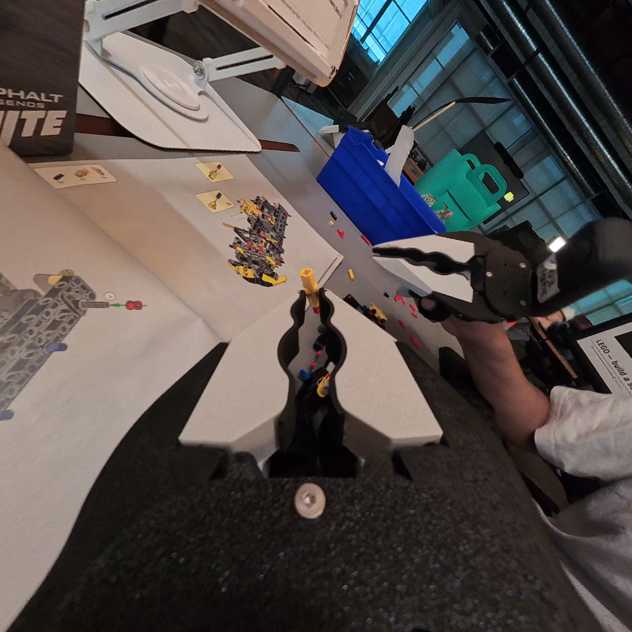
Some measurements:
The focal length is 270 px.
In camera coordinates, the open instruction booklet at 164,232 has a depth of 20 cm.
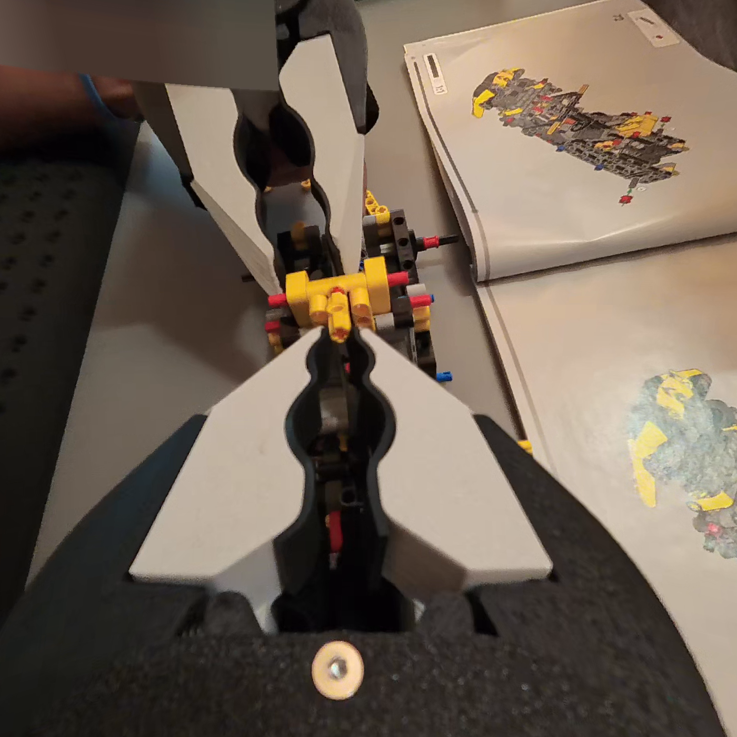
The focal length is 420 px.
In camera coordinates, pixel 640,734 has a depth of 5 cm.
